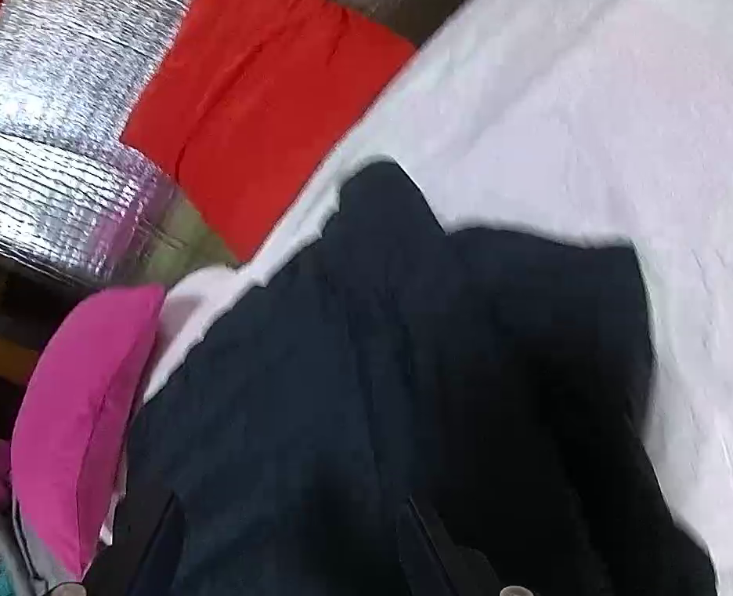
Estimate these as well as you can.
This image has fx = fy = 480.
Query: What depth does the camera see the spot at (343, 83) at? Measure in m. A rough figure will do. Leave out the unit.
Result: 0.58
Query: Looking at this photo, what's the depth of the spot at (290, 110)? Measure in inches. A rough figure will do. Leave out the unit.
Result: 24
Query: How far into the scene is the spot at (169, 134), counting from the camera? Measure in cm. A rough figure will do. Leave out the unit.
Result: 72
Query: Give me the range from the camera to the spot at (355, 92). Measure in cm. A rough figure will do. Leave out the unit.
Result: 57
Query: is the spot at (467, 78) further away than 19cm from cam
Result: Yep
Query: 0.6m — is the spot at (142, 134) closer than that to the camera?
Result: Nope
